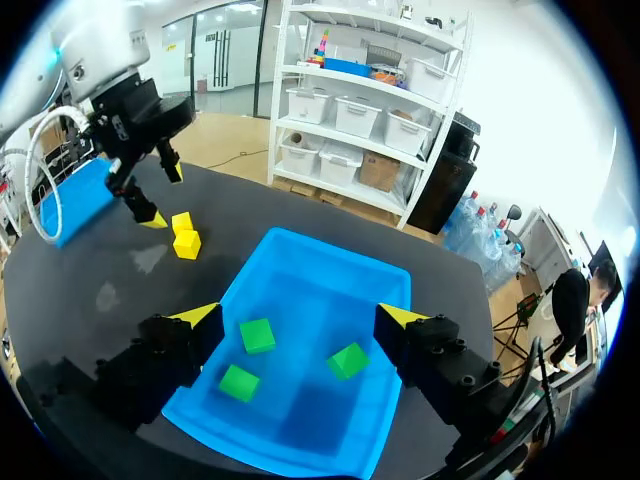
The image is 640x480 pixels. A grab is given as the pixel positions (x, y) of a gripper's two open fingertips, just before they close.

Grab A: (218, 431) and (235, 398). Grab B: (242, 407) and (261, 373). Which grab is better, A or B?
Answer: B

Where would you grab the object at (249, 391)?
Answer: [[220, 372], [266, 397]]

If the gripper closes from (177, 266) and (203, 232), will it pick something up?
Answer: Yes

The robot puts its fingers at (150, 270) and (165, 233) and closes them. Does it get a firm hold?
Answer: No

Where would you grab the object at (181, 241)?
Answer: [[172, 243], [207, 255]]

